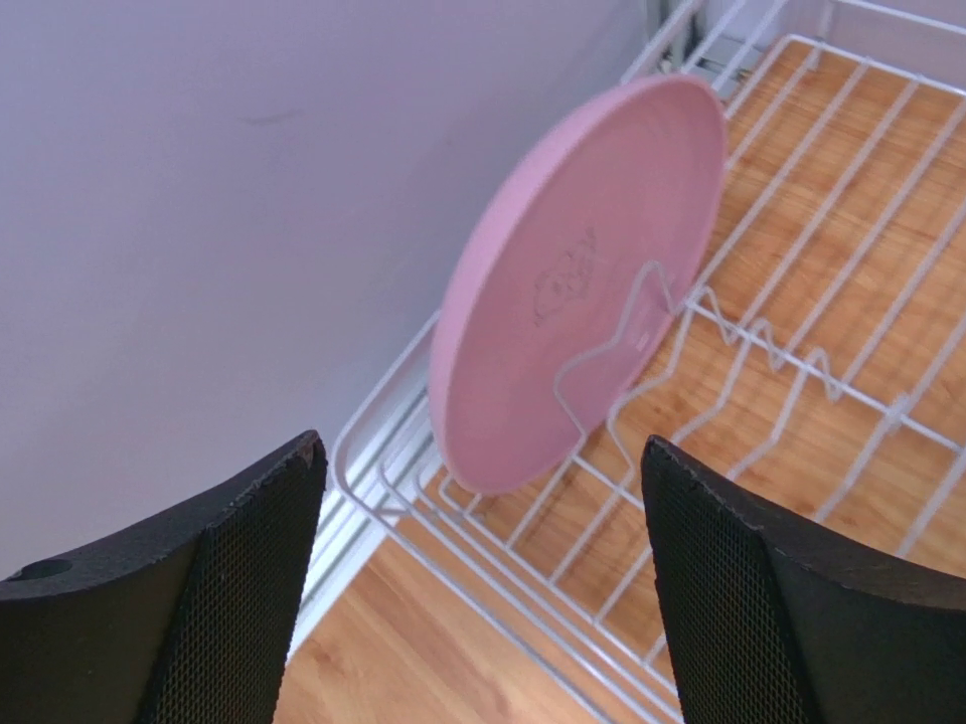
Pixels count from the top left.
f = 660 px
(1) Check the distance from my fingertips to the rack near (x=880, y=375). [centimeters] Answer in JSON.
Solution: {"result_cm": 29.1}
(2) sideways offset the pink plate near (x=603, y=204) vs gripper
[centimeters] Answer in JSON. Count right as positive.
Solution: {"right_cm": 5.1}
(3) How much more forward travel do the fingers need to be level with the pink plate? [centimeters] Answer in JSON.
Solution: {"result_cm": 15.9}
